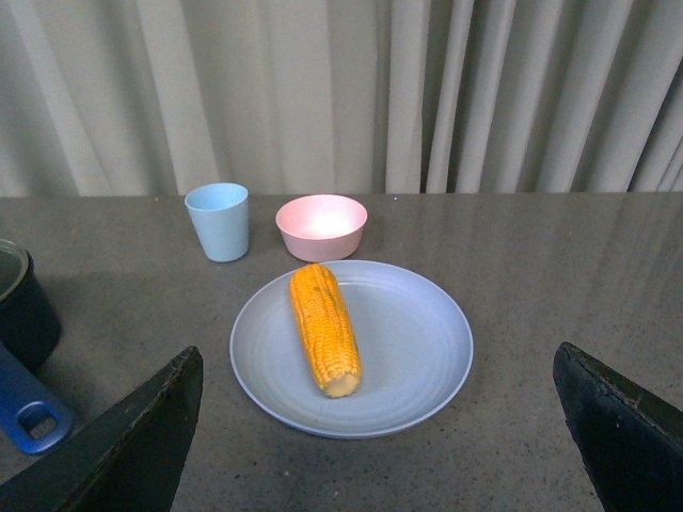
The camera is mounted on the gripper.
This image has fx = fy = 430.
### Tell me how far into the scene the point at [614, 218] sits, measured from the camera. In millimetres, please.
about 636 mm

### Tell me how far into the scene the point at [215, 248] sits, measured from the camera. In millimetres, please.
about 527 mm

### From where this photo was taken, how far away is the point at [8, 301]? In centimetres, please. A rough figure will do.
about 36 cm

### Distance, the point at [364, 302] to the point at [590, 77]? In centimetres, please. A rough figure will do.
about 47 cm

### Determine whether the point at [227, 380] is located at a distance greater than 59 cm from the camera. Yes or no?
no

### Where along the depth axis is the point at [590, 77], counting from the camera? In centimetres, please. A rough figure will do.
about 60 cm

